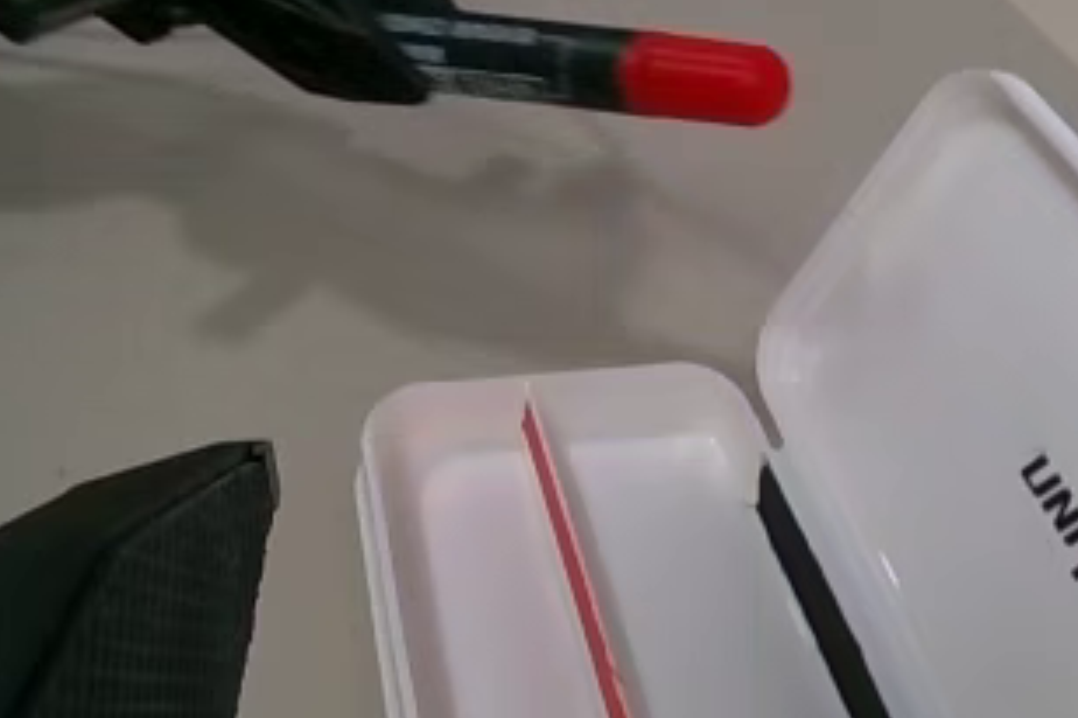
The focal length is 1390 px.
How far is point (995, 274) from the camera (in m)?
0.261
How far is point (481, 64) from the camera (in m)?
0.287
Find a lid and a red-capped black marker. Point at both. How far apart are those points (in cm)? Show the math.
Lid: pixel (999, 362), depth ≈ 25.7 cm
Red-capped black marker: pixel (659, 75), depth ≈ 28.3 cm
Difference in the image plane ≈ 8.6 cm
Depth difference = 28.3 - 25.7 = 2.6 cm
Distance = √(difference in the image plane² + depth difference²) = √(8.6² + 2.6²) = 9.0 cm
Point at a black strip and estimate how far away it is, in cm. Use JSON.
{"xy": [845, 660], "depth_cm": 28.0}
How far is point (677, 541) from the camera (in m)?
0.309
